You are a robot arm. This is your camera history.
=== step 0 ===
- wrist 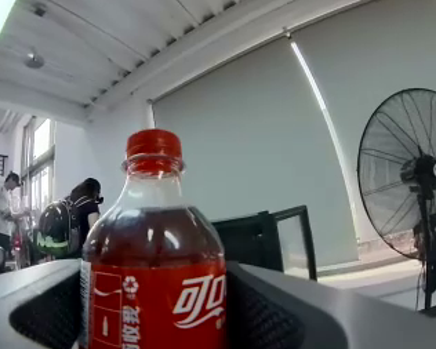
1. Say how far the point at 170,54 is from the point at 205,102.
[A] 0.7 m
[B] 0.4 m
[A]
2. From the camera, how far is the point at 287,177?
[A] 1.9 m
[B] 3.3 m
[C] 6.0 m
[A]
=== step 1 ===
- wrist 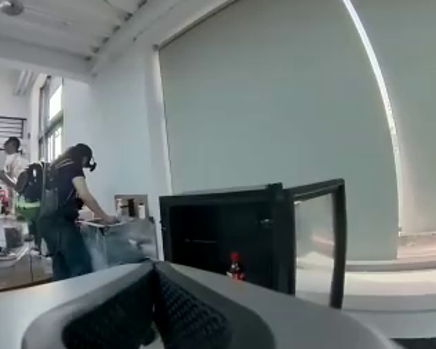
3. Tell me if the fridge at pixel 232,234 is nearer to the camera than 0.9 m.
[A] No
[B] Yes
[B]
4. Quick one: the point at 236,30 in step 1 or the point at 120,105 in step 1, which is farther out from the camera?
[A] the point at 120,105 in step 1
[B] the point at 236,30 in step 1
[A]
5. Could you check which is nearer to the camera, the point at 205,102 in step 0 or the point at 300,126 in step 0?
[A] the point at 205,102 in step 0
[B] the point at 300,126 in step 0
[B]
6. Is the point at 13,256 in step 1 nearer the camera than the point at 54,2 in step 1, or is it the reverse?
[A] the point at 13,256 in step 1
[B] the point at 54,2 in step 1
[B]
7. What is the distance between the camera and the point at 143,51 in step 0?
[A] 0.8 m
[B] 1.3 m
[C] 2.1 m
[C]
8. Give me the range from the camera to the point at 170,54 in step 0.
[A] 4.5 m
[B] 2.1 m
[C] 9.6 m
[B]
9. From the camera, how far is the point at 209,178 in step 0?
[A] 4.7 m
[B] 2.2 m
[B]
